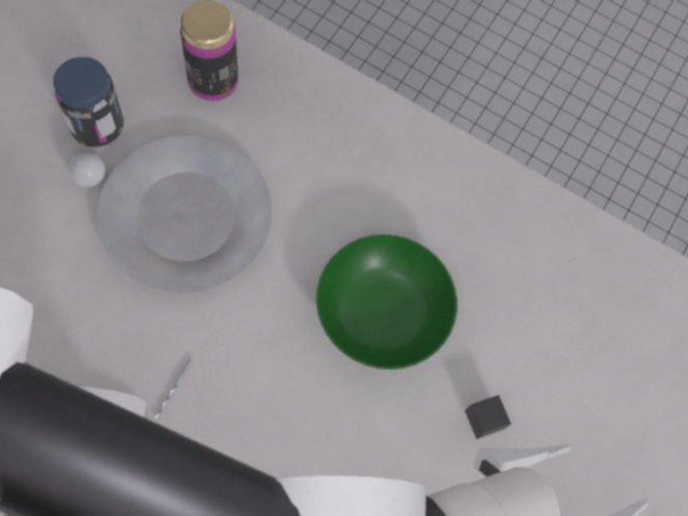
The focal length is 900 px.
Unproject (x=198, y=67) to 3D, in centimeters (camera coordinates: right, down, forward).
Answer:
(-16.7, -21.9, 103.0)

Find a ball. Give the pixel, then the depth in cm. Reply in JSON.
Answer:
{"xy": [86, 169], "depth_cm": 101.5}

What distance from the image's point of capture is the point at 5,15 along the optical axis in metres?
1.12

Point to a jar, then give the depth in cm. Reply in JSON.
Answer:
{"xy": [88, 101], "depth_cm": 97.5}

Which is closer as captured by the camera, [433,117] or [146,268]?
[146,268]

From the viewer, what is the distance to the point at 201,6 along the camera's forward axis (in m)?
1.00

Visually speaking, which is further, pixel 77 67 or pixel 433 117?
pixel 433 117

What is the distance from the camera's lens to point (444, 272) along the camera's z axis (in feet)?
3.28

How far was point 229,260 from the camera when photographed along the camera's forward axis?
1016 millimetres

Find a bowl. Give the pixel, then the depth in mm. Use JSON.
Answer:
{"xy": [386, 302], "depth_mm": 1021}

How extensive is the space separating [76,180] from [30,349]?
7.77 inches

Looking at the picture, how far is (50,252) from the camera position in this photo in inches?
39.98

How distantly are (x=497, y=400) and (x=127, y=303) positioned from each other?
0.42 metres

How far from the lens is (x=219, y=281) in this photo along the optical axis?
1.00 m

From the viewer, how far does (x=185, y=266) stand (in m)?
1.01

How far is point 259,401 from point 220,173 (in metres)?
0.28

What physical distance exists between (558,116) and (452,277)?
93.8cm

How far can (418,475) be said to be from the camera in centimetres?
95.7

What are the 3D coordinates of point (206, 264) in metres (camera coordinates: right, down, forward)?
(-0.156, 0.008, 1.016)
